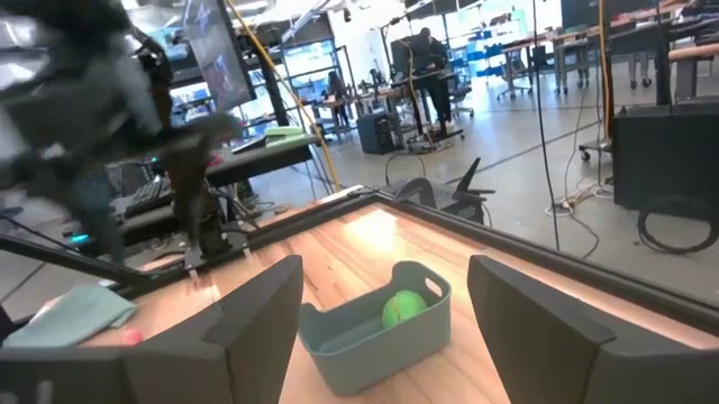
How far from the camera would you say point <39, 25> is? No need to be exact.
21 cm
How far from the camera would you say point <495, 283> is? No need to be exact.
9 cm
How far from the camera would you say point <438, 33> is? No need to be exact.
487 cm
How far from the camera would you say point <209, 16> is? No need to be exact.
101 cm
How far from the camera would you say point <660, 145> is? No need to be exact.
193 cm
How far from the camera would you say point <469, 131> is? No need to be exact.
482 cm
